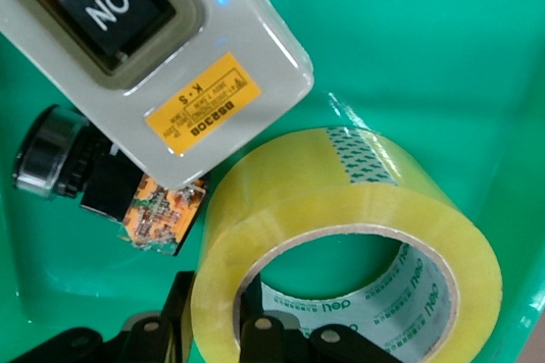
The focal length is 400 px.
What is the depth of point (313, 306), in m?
0.19
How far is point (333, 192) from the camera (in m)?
0.12
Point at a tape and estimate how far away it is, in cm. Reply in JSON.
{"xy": [342, 253], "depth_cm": 18.4}
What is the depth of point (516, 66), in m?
0.15
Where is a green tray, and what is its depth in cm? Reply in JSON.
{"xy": [444, 29], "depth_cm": 14.4}
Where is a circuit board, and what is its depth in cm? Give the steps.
Location: (107, 187)
Opposite edges: (23, 139), (193, 223)
Apparent span = sqrt((193 - 23)^2 + (223 - 139)^2) = 190 px
Actual span ≈ 6.5 cm
Depth = focal length * actual span / apparent span = 400 * 6.5 / 190 = 13.7 cm
